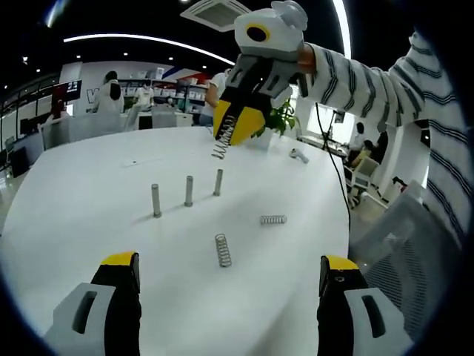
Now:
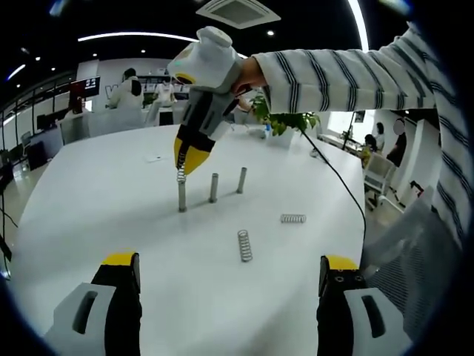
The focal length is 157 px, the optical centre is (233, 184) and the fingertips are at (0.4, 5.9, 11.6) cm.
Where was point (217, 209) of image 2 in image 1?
[193, 213]
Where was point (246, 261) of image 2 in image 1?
[226, 266]
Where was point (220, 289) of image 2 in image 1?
[199, 296]
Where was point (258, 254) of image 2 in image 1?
[238, 258]
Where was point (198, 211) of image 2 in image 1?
[174, 216]
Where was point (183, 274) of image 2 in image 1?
[160, 281]
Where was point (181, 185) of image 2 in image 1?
[154, 190]
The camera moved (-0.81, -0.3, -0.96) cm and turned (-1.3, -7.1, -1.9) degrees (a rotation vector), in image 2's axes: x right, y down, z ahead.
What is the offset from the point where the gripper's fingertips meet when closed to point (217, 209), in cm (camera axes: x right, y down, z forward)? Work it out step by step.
Same point in image 1: (193, 213)
Lens distortion: small
With the camera's turn undone = (193, 213) rotated by (1.3, 7.1, 1.9) degrees = (212, 208)
Parallax in x = 212 - 217 = -5 px, too small to triangulate
Depth by eye ≈ 29.2 cm
Right of the camera = (x - centre x) · depth / focal length = (217 - 233) · 29.2 / 157 = -3.0 cm
Down from the camera = (y - centre y) · depth / focal length = (209 - 184) · 29.2 / 157 = 4.6 cm
From the fingertips = (right, down, depth) - fingertips = (-3.0, 4.6, 29.2) - (0.4, 5.9, 11.6) = (-3.4, -1.3, 17.6) cm
Between the fingers? no
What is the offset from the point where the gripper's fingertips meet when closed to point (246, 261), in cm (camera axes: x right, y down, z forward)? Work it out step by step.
Same point in image 1: (226, 266)
Lens distortion: small
With the camera's turn undone = (226, 266) rotated by (1.3, 7.1, 1.9) degrees = (243, 262)
Parallax in x = 243 - 246 = -3 px, too small to triangulate
Depth by eye ≈ 20.0 cm
Right of the camera ≈ 1.9 cm
Down from the camera ≈ 10.6 cm
From the fingertips = (right, down, depth) - fingertips = (1.9, 10.6, 20.0) - (0.4, 5.9, 11.6) = (1.5, 4.7, 8.4) cm
Between the fingers? no
